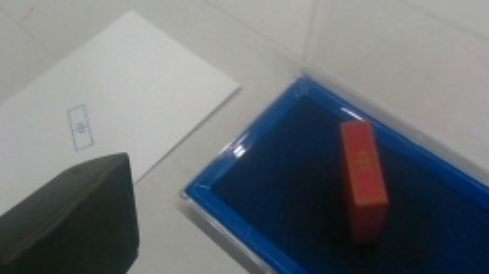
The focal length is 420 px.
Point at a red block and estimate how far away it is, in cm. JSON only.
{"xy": [364, 180], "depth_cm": 13.6}
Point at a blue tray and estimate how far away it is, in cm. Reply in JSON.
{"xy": [229, 191], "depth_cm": 18.5}
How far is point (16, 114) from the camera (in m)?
0.237
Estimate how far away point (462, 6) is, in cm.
25.4
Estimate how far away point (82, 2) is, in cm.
28.5
